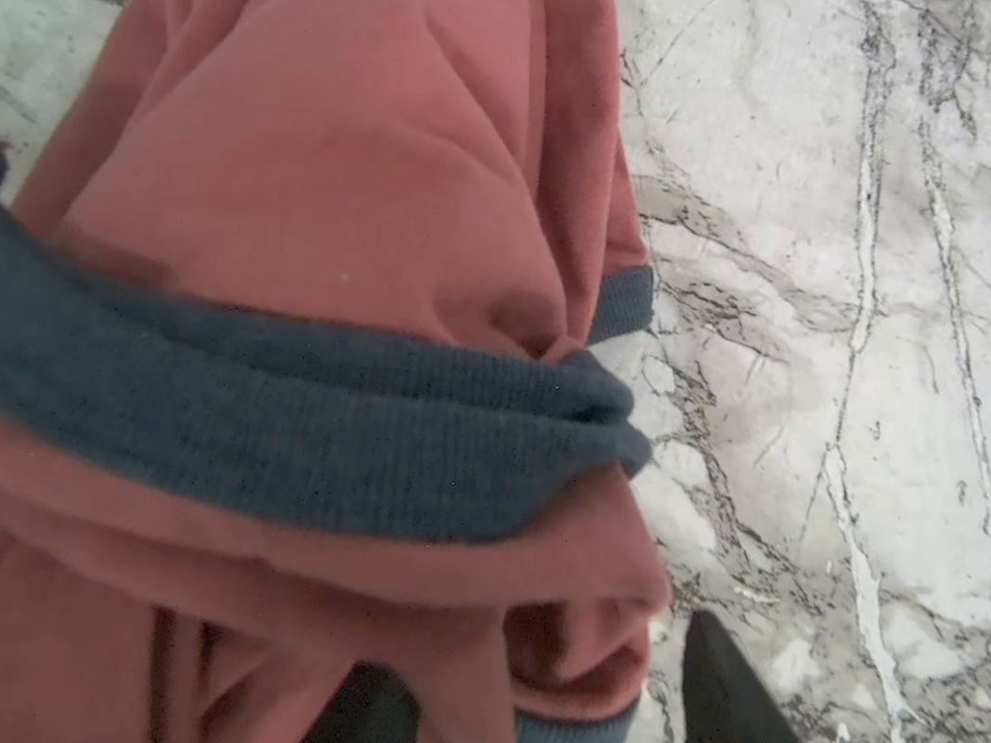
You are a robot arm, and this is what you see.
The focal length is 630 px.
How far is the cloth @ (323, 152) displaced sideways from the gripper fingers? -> 1.3 inches left to line up with the cloth @ (323, 152).
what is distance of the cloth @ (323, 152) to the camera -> 3.9 inches.
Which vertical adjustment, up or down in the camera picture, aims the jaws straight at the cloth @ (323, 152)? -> Up, in its own frame.
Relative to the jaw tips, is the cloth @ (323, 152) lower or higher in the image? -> The cloth @ (323, 152) is higher in the image.
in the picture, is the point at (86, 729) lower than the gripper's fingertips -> Yes.
